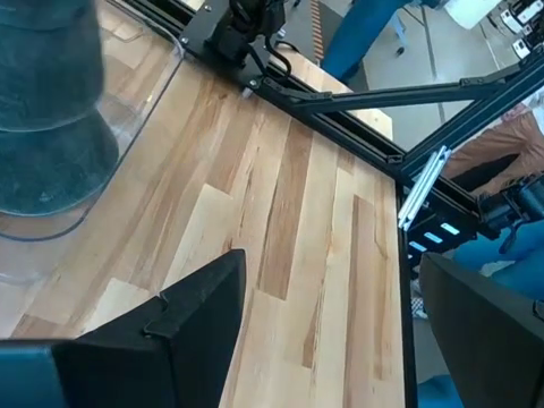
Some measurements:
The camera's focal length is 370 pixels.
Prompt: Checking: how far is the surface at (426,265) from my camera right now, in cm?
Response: 9.8

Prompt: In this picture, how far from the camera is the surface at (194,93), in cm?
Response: 51.1

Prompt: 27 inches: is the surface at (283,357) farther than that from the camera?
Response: No.

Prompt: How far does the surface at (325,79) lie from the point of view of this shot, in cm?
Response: 70.1

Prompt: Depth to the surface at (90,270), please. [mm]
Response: 338

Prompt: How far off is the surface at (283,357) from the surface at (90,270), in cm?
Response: 20.6

